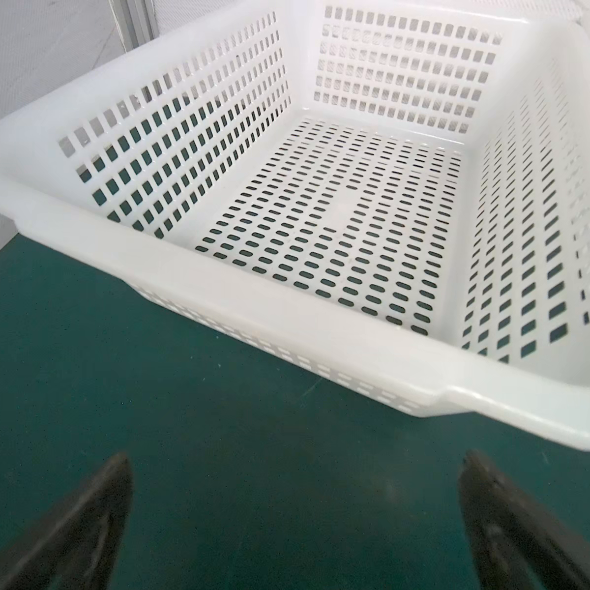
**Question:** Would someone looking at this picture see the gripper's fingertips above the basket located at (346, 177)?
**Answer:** No.

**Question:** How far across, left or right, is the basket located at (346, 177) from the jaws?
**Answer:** In the left-right direction, the basket located at (346, 177) is displaced from the claw by 5.1 centimetres to the right.

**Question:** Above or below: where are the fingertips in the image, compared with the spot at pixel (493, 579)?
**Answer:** The fingertips appear above the spot at pixel (493, 579) in the image.

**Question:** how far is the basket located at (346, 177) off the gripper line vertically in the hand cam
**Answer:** In the eye-in-hand camera, the up/down gap between the gripper's aim and the basket located at (346, 177) is 3.5 centimetres up.

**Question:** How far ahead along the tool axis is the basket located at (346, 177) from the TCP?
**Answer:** The remaining forward travel before the fingers are even with the basket located at (346, 177) is 24.3 centimetres.

